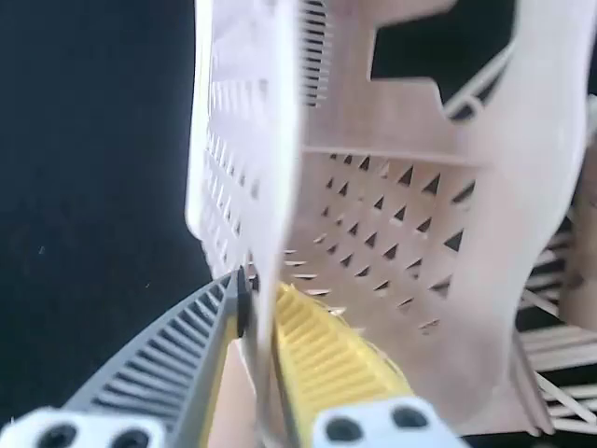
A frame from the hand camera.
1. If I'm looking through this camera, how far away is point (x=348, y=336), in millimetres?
Estimated at 98 mm.
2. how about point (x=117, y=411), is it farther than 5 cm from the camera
Yes
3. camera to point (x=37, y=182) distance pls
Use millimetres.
274 mm from the camera.
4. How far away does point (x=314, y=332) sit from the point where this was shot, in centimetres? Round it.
The depth is 10 cm.
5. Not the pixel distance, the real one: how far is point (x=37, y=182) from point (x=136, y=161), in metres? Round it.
Approximately 0.07 m.
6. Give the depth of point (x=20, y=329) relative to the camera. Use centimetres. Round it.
The depth is 28 cm.
